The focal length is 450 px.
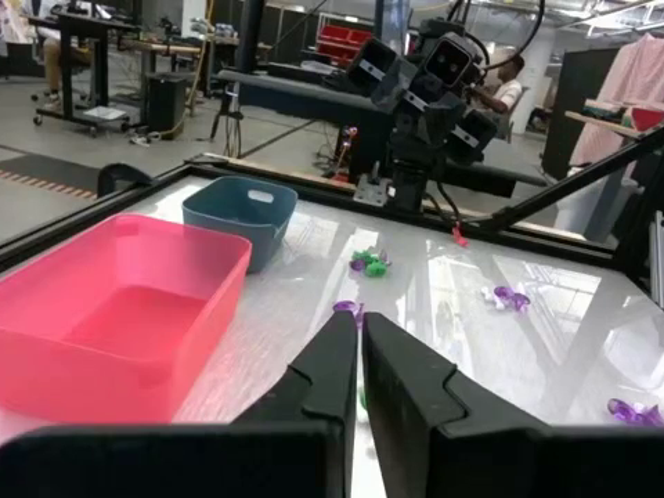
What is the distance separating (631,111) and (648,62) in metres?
1.557

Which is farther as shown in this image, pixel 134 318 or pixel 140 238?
pixel 140 238

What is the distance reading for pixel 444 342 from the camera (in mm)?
423

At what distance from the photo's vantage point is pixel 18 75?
16.684 feet

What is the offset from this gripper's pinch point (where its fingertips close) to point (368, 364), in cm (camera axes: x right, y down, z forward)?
(0.1, 0.4, -1.7)

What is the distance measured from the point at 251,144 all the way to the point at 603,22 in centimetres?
351.5

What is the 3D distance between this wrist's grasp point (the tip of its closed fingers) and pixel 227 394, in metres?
0.228

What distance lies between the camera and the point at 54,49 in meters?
3.854

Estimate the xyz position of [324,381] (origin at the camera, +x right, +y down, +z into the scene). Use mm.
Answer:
(-1, 21, 70)

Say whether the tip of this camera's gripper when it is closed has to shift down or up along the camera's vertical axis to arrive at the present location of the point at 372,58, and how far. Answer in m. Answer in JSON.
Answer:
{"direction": "up", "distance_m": 0.247}

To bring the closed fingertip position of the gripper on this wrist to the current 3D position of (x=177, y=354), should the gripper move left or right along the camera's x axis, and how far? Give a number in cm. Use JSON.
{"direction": "left", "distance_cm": 9.2}

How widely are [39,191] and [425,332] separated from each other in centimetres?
290.7

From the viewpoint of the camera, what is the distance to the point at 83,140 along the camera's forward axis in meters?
3.675

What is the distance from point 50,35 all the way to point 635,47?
493.5 cm

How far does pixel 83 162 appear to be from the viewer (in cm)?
319.7

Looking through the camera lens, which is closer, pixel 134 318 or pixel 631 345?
pixel 134 318

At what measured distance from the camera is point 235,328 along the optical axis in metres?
0.383

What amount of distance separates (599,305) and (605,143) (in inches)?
148.55

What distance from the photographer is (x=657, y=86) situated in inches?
133.97

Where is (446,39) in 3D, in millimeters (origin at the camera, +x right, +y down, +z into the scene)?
(131, -242, 521)

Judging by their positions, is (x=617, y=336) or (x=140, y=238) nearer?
(x=140, y=238)

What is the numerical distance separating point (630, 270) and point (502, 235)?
7.76 inches

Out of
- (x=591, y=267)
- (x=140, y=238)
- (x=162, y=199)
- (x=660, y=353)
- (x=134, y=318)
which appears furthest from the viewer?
(x=591, y=267)

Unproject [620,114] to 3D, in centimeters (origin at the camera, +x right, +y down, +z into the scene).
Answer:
(178.4, -83.5, 281.0)

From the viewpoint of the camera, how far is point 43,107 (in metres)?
4.060

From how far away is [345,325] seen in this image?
0.095m

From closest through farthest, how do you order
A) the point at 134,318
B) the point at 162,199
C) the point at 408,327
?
1. the point at 134,318
2. the point at 408,327
3. the point at 162,199
